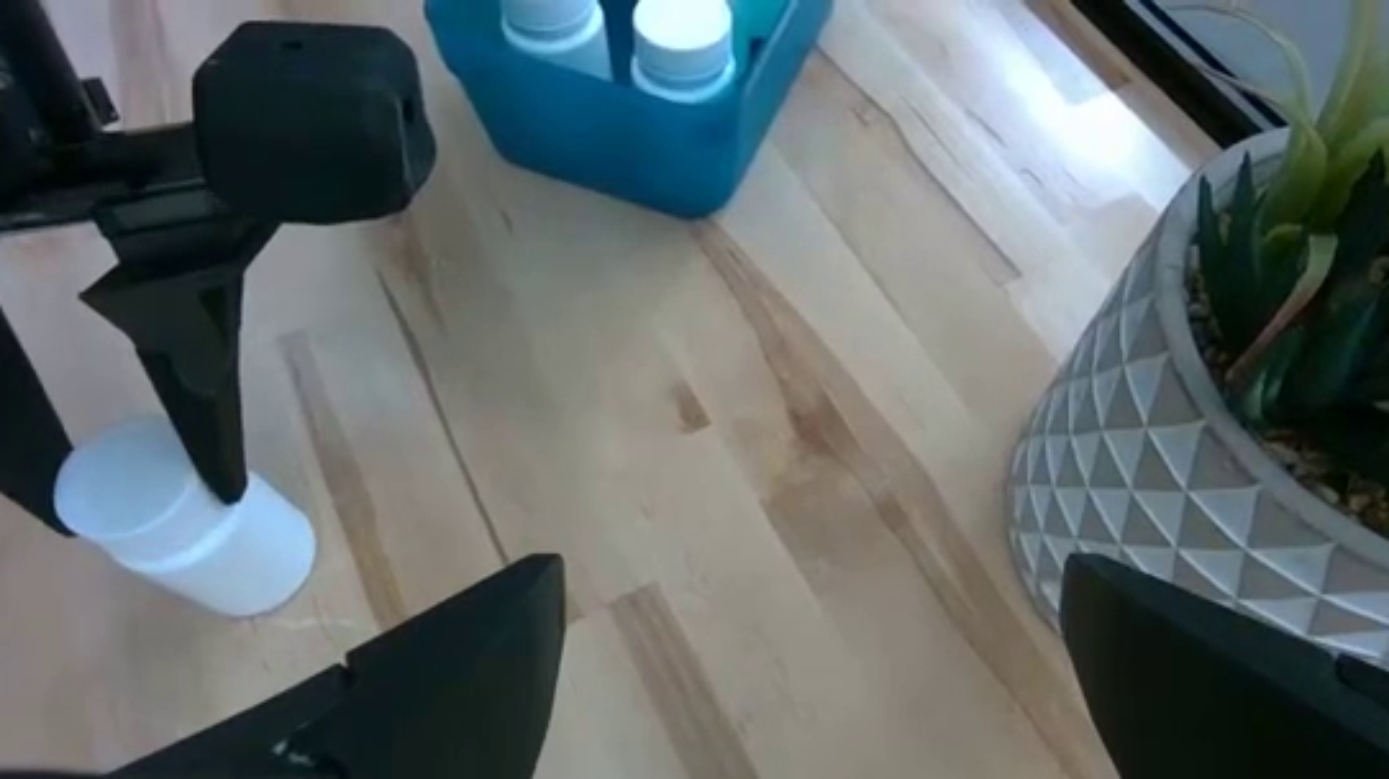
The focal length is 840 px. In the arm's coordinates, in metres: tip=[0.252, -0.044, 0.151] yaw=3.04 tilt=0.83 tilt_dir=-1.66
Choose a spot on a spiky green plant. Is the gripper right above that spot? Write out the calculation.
Spiky green plant: pixel (1377, 285)
Going straight down, the gripper lands at: (799, 758)
Gap right in the picture ≈ 0.108 m
Gap up in the picture ≈ 0.066 m
Picture right, in the arm's axes = (cos(yaw), sin(yaw)) = (cos(3.04), sin(3.04)) = (-0.995, 0.101)
Picture up, in the arm's axes = (-sin(yaw), cos(yaw)) = (-0.101, -0.995)
Move = gap right * picture right + gap up * picture up = 0.108 * (-0.995, 0.101) + 0.066 * (-0.101, -0.995) = (-0.114, -0.055) m
Target = tip + move = (0.252, -0.044) + (-0.114, -0.055) = (0.138, -0.099) m
Distance to move = sqrt((-0.114)^2 + (-0.055)^2) = 0.127 m
Lined up (within 0.02 m)? 0.127 >= 0.02, so no
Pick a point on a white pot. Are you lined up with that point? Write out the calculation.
White pot: pixel (1198, 488)
Going straight down, the gripper lands at: (799, 758)
Gap right in the picture ≈ 0.086 m
Gap up in the picture ≈ 0.043 m
Picture right, in the arm's axes = (cos(yaw), sin(yaw)) = (cos(3.04), sin(3.04)) = (-0.995, 0.101)
Picture up, in the arm's axes = (-sin(yaw), cos(yaw)) = (-0.101, -0.995)
Move = gap right * picture right + gap up * picture up = 0.086 * (-0.995, 0.101) + 0.043 * (-0.101, -0.995) = (-0.090, -0.034) m
Target = tip + move = (0.252, -0.044) + (-0.090, -0.034) = (0.162, -0.078) m
Distance to move = sqrt((-0.090)^2 + (-0.034)^2) = 0.096 m
Lined up (within 0.02 m)? 0.096 >= 0.02, so no
